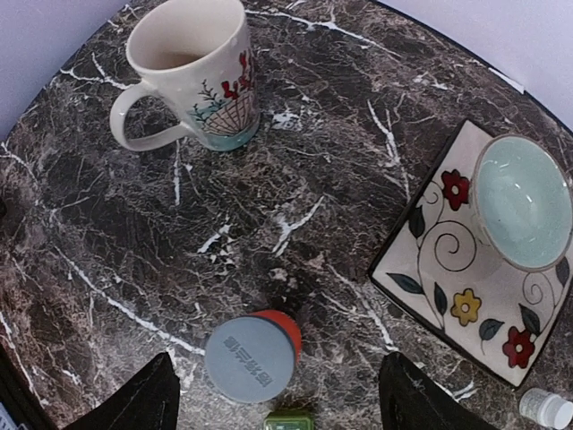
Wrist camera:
If the camera wanted to lean toward the pale green bowl @ 520,190, which way would it lean, left or right?
Answer: right
Which direction, right or left, would a camera pan that heads away from the pale green bowl @ 520,190?
Answer: left
If you stood beside the camera facing the same way as the lens, which side is the square flowered plate @ 494,311 on, left or right?
Answer: right
